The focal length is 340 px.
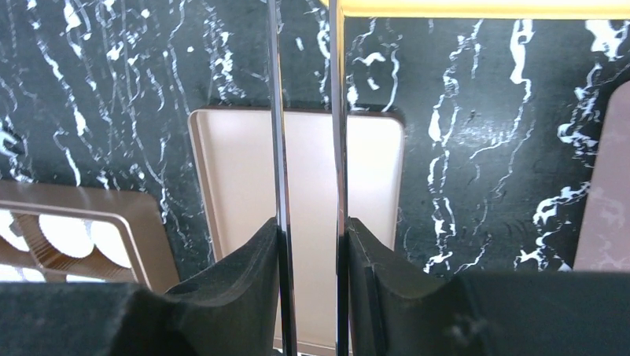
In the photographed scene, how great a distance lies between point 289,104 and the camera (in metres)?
0.31

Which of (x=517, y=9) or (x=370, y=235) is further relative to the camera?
(x=517, y=9)

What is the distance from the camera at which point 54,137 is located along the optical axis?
392 millimetres

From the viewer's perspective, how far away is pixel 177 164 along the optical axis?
369 millimetres

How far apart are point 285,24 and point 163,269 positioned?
1.051 feet

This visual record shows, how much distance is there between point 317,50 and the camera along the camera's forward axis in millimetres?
282

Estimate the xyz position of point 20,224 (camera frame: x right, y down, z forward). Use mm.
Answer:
(-350, 55, 404)

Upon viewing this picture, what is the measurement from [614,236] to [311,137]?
0.27 meters

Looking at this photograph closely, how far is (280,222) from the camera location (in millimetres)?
130

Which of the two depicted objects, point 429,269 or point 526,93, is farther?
point 429,269

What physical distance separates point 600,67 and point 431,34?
0.401 ft

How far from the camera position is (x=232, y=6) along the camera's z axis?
282 millimetres

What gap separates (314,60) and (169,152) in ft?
0.61

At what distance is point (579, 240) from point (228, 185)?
0.33 m

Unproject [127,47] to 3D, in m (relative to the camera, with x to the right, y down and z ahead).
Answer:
(-0.176, -0.123, 0.320)

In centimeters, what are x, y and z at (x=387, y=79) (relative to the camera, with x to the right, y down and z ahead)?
(5.9, -8.1, 28.0)

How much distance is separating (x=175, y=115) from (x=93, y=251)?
9.01 inches

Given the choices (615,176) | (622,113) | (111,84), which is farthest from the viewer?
(111,84)

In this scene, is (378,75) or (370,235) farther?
(378,75)

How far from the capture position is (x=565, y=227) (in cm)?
30.0

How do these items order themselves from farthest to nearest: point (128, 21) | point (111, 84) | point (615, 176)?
point (111, 84) > point (128, 21) > point (615, 176)

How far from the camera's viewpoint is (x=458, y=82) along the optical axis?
26.8 centimetres

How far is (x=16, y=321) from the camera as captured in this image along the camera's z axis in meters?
0.03
